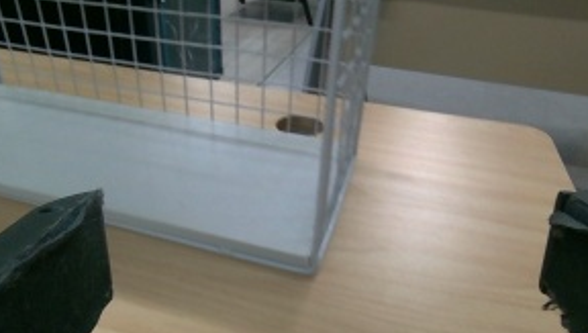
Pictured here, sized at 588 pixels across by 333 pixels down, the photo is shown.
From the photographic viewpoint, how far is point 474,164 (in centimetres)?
40.1

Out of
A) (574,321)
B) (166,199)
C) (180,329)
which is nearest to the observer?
(574,321)

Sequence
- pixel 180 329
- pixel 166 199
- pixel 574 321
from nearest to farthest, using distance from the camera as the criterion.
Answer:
pixel 574 321 < pixel 180 329 < pixel 166 199

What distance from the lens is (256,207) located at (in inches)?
12.37

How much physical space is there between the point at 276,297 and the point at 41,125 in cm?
29.3

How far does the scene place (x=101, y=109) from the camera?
44.1 centimetres

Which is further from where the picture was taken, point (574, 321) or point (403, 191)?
point (403, 191)

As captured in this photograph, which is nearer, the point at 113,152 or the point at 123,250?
the point at 123,250

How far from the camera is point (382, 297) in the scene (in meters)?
0.265

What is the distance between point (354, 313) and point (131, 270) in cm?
14.0

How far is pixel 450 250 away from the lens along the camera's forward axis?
302 mm

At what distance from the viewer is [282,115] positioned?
0.467 m

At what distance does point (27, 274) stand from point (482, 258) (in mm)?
290

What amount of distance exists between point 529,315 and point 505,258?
48 mm

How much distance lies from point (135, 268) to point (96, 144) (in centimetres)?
15.3

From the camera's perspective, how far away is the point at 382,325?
247 mm

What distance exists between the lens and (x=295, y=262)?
0.905ft

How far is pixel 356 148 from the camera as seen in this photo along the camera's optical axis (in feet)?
1.293

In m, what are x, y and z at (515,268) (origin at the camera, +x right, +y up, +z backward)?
(0.144, -0.067, -0.289)

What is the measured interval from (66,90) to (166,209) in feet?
0.936

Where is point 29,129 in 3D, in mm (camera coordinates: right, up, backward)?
(-242, 34, -402)

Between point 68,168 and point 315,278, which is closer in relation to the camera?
point 315,278

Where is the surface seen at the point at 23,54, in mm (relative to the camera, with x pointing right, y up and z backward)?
(-379, 157, -616)
